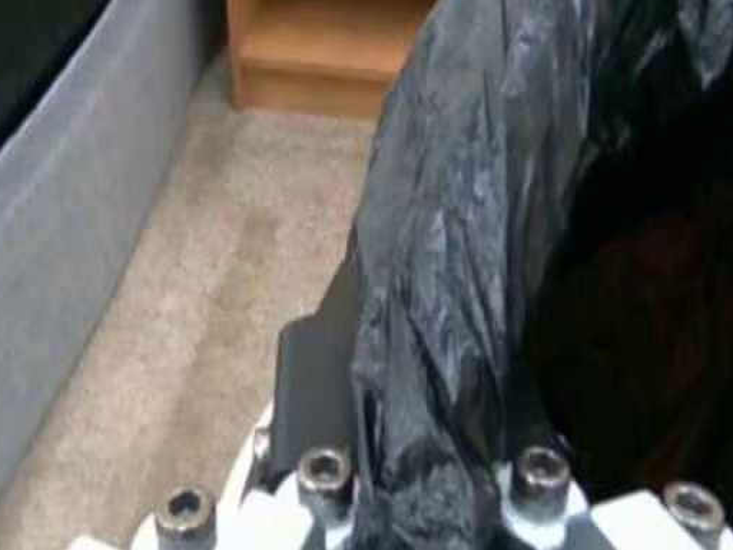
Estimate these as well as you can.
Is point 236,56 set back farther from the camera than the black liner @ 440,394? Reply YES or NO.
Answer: YES
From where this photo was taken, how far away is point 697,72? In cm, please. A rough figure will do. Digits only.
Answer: 14
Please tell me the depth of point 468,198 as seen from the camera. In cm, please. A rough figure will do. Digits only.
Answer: 10
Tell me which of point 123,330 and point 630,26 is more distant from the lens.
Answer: point 123,330
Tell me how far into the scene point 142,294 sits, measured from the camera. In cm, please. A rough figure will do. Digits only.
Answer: 80
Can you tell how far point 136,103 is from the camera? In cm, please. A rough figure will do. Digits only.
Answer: 84
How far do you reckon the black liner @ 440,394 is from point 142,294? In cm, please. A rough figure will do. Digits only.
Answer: 76
